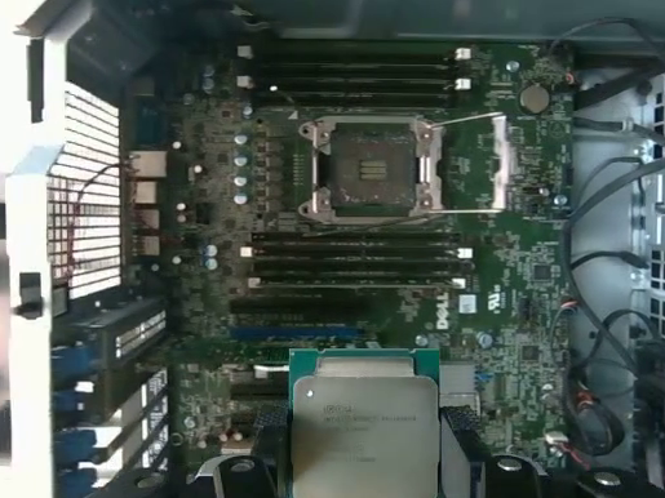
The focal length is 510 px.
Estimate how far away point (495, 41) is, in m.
0.365
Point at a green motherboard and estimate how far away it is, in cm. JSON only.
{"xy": [349, 204], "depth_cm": 36.0}
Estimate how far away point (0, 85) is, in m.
0.373
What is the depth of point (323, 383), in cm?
14.5
